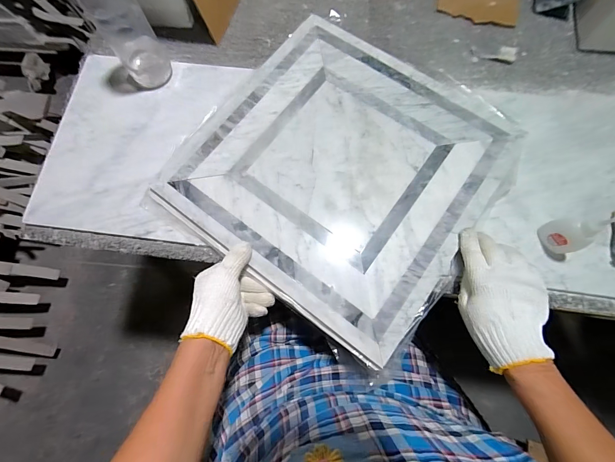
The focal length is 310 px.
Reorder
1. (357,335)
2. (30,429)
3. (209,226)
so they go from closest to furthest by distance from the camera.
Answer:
1. (357,335)
2. (209,226)
3. (30,429)

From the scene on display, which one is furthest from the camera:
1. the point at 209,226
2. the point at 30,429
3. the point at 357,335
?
the point at 30,429

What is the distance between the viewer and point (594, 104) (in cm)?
50.1

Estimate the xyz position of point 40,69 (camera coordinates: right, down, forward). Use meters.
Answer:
(-1.234, -0.743, 1.410)

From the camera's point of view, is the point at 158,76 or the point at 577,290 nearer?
the point at 577,290

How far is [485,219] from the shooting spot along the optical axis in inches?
16.99

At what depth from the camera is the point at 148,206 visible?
0.443 m

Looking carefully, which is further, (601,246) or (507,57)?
(507,57)

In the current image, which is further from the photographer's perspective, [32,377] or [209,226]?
[32,377]

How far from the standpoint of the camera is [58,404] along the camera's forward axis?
1144mm

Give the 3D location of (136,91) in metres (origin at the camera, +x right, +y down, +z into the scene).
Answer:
(-0.287, -0.233, 0.511)

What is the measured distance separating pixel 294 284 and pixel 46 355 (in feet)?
4.205

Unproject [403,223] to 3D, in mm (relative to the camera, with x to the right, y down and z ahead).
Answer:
(132, -10, 423)

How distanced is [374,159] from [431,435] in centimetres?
33.6

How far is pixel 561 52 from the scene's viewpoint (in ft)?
1.777

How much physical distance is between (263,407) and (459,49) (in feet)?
2.166

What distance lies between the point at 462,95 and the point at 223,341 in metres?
0.495

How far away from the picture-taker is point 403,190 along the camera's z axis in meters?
0.434

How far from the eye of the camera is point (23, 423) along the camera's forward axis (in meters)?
1.106

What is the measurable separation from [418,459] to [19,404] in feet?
4.968

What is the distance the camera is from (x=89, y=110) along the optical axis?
50.2 cm

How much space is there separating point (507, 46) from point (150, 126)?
24.41 inches

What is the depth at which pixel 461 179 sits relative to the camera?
17.32 inches
